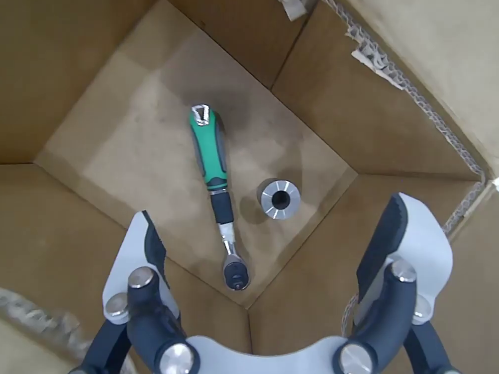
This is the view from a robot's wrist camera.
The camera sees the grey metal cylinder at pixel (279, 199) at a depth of 25.5 centimetres.
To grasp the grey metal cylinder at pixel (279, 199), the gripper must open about 4.3 centimetres.
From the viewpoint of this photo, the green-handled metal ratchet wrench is 24.2 centimetres away.
